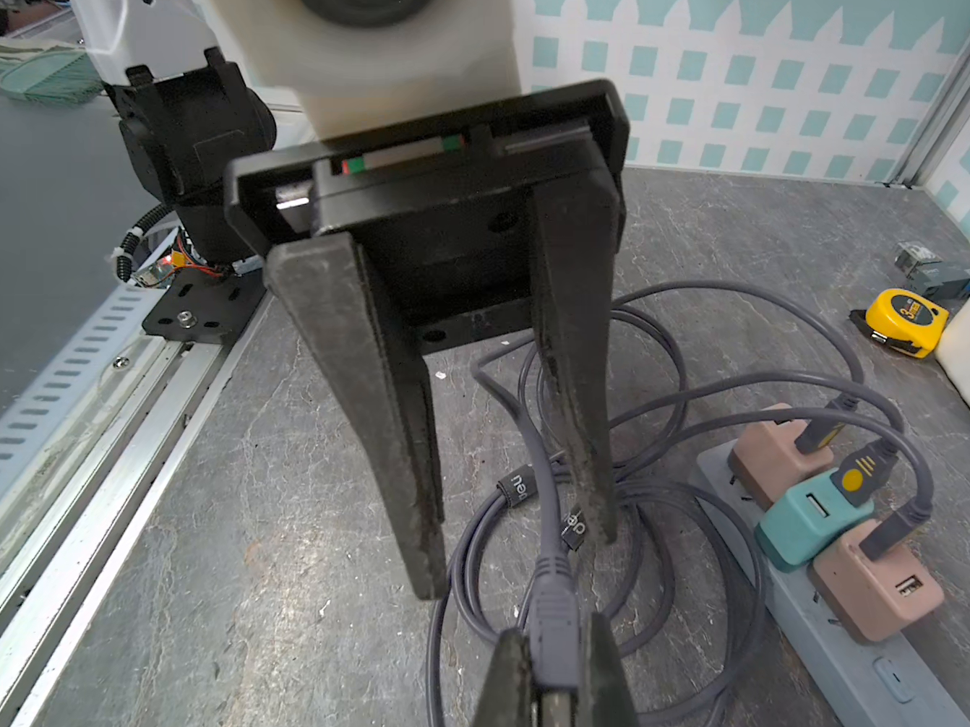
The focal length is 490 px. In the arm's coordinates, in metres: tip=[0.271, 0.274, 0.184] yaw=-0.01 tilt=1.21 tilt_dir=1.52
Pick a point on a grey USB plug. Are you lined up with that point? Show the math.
Grey USB plug: at (553, 684)
Where the gripper would land, going straight down: (545, 667)
Error right in the picture: about 0.000 m
Error up in the picture: about -0.005 m
Picture right, in the arm's axes = (cos(yaw), sin(yaw)) = (cos(-0.01), sin(-0.01)) = (1.000, -0.010)
Picture up, in the arm's axes = (-sin(yaw), cos(yaw)) = (0.010, 1.000)
Move = error right * picture right + error up * picture up = 0.000 * (1.000, -0.010) + (-0.005) * (0.010, 1.000) = (0.000, -0.005) m
Goal = tip + move = (0.271, 0.274) + (0.000, -0.005) = (0.271, 0.269) m
Length of the move = sqrt(0.000^2 + (-0.005)^2) = 0.005 m
Lined up (within 0.02 m)? 0.005 < 0.02, so yes
